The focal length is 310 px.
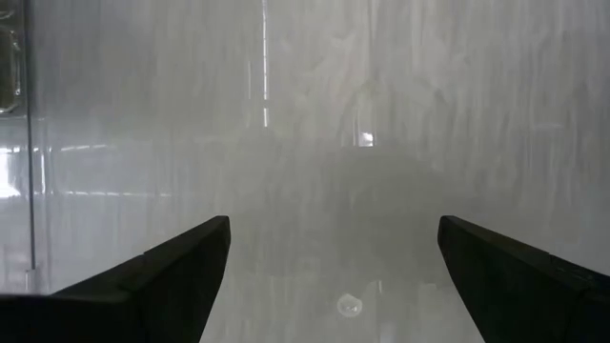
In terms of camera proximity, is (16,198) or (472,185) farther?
(16,198)

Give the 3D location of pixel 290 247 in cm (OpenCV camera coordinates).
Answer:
(-0.8, 3.2, 13.8)

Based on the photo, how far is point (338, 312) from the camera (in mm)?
135

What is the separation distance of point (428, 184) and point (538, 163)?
44 mm

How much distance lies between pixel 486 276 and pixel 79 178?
0.176 metres

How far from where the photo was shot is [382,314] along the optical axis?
13.3 cm

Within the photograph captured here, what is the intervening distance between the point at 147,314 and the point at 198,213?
8.4 cm

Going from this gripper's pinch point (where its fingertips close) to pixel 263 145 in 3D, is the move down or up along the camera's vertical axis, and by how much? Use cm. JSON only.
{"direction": "up", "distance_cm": 3.2}

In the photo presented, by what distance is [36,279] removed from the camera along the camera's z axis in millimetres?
153

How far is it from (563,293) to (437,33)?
109mm

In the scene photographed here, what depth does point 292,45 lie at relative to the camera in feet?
0.453

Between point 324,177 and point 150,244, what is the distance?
8.9cm

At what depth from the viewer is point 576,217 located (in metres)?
0.123

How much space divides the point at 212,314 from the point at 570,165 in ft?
0.548

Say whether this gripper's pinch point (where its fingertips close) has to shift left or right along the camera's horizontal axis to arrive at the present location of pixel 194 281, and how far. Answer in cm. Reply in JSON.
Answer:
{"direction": "left", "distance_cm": 4.0}

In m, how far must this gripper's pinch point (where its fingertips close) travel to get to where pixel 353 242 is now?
0.029

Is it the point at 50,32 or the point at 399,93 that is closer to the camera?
the point at 399,93

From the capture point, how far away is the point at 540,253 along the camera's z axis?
75mm

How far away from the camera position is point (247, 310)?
140 millimetres

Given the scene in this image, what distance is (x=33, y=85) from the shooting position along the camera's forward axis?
15.3 cm

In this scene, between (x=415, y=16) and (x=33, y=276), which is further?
(x=33, y=276)

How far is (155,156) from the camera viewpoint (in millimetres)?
146

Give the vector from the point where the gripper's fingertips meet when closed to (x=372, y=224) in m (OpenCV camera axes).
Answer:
(0.018, 0.002, 0.024)

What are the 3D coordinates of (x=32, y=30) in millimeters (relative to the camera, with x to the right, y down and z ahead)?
(-138, -72, 153)

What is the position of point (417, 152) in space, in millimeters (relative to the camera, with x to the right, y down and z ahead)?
(47, -9, 131)
